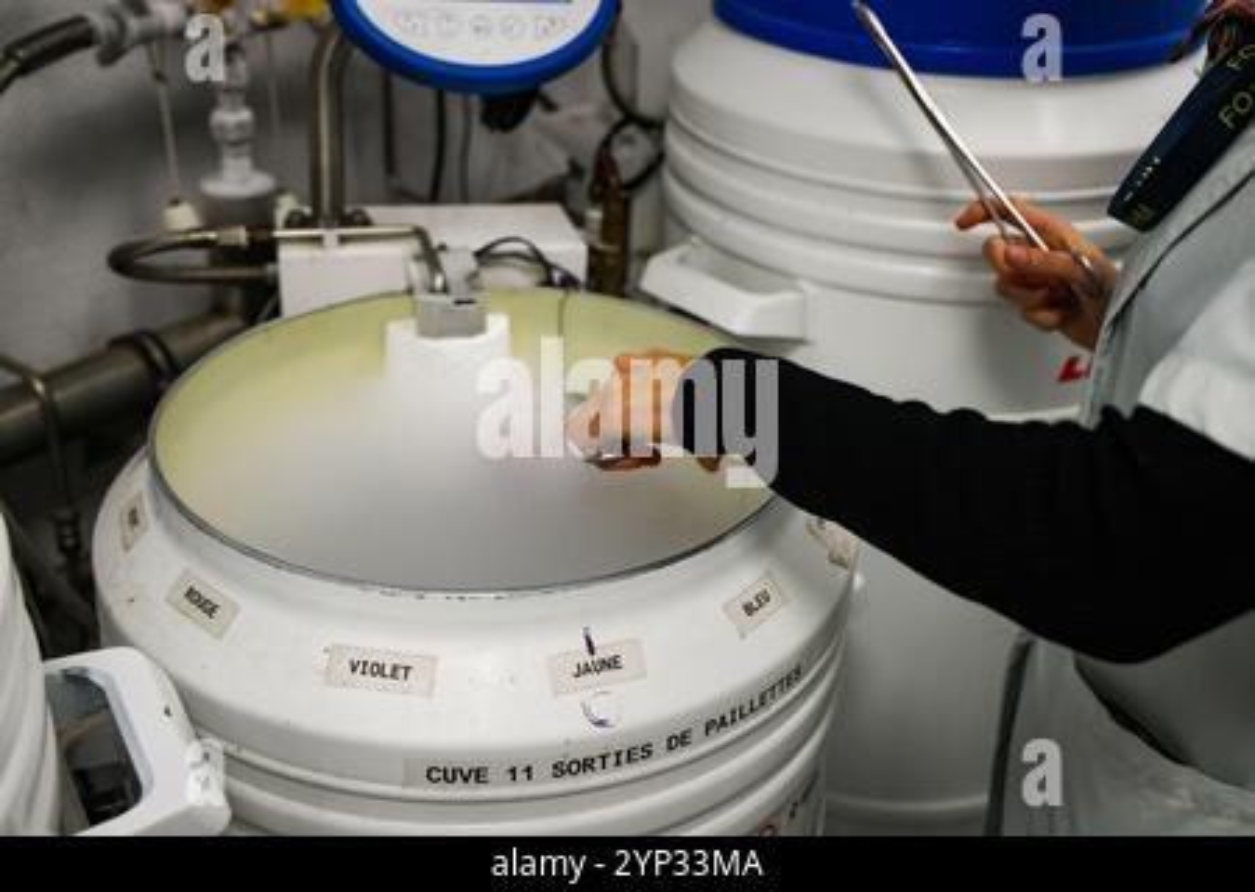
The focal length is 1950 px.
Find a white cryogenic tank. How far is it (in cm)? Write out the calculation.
Pixel: (469, 597)
Opposite edges: (118, 486), (832, 709)
Apparent size = √((832 - 118)² + (709 - 486)²) = 748 px
Physical size ≈ 64.0 cm
Depth = focal length · physical size / apparent size = 1950 · 64.0 / 748 = 166.8 cm
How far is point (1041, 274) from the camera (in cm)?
193.2
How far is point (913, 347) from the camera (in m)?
2.047
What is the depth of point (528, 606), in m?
1.610
